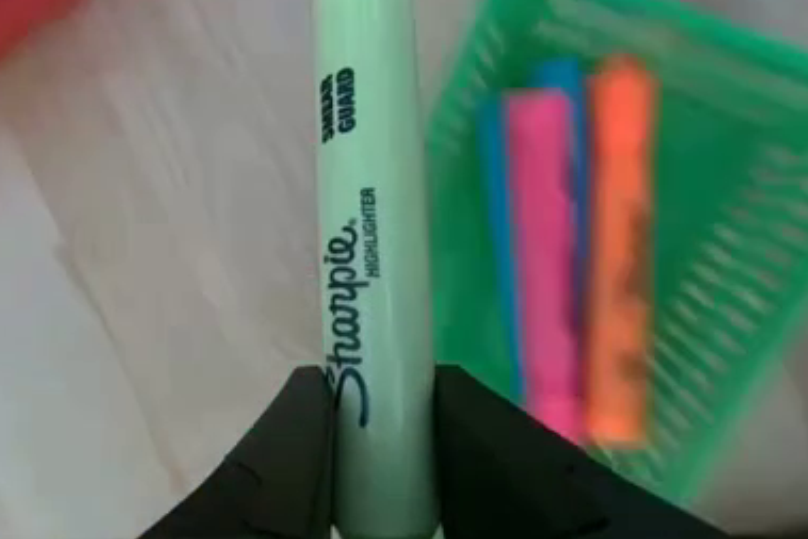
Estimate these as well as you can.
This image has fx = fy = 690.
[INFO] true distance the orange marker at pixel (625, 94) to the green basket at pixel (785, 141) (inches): 2.4
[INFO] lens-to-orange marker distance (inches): 8.0
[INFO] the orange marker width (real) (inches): 0.7
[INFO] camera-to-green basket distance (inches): 8.5
